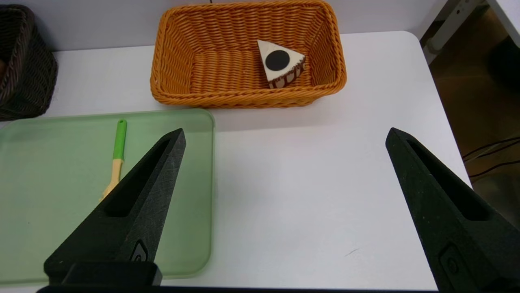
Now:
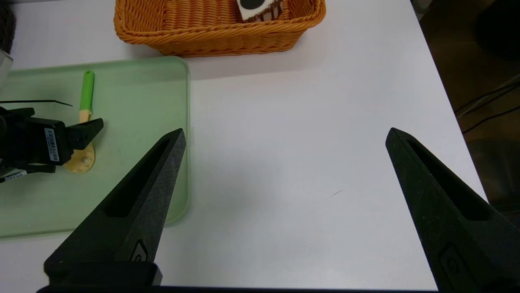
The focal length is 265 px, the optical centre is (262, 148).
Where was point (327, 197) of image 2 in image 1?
[344, 256]
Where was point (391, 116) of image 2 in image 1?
hidden
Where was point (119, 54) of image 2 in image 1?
[150, 104]
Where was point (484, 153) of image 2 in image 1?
[497, 188]
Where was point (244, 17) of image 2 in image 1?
[269, 78]
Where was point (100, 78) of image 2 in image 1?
[132, 127]
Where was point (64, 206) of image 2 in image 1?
hidden
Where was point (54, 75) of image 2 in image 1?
[90, 122]
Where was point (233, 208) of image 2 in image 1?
[254, 263]
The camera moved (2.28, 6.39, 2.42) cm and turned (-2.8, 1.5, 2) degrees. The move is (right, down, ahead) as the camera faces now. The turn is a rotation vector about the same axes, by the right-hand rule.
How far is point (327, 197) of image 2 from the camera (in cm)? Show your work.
Same point in image 1: (344, 256)
Lens distortion: small
Corrected for the turn = (344, 256) rotated by (2.8, -1.5, -2) degrees = (338, 238)
Parallax in y = 238 − 197 = 41 px
Pixels from centre = 238 − 148 = 90 px
Depth = (focal length × move down − pixels from centre × move ahead) ÷ parallax = (265 × 6.39 − 90 × 2.42) ÷ 41 = (1693.35 − 217.8) ÷ 41 = 1475.55 ÷ 41 = 36.0 cm
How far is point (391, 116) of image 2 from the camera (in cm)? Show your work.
Same point in image 1: hidden, so can't triangulate
Depth ≈ 40.2 cm
